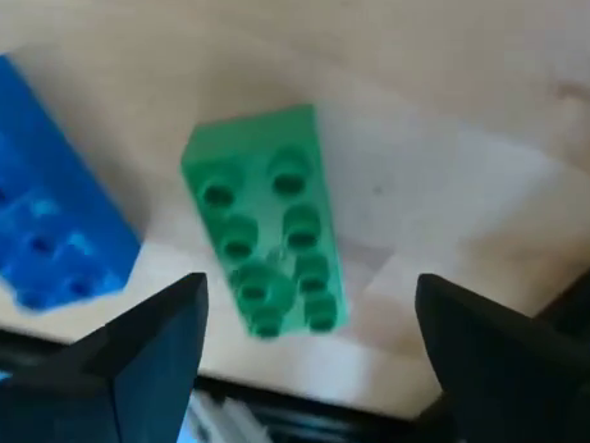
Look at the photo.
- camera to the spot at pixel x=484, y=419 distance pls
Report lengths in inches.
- 3.1 inches
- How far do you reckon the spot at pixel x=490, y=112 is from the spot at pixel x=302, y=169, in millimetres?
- 48 millimetres
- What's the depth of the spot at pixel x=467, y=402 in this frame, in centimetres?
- 8.3 centimetres
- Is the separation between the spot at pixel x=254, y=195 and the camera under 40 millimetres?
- Nope
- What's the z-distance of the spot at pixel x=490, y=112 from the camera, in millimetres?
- 98 millimetres
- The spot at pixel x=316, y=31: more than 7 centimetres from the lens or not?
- Yep
